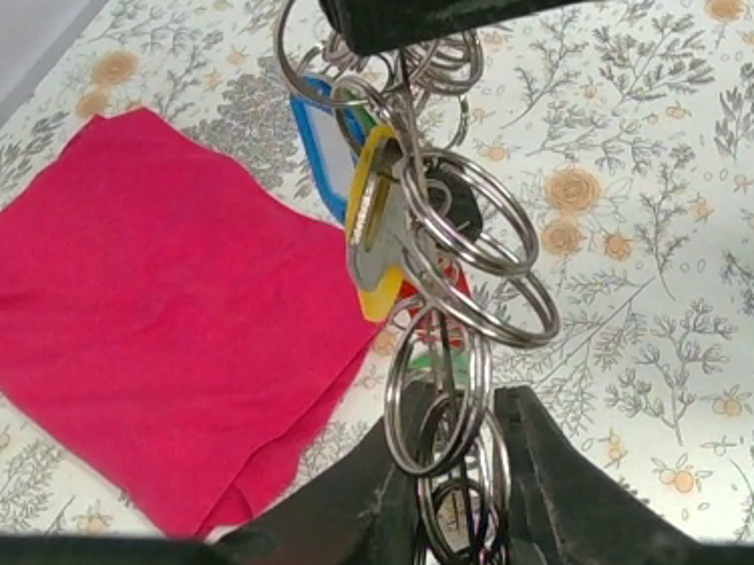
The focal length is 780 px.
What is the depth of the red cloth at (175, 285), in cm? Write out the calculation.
Real size ≈ 21.9 cm
Edges: (49, 433), (261, 185)
Size in pixels = √((261 − 49)² + (433 − 185)²) = 326 px
Depth = focal length × real size ÷ size in pixels = 780 × 21.9 ÷ 326 = 52.4 cm
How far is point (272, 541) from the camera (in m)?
0.073
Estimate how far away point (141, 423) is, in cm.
49.0
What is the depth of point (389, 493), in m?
0.090
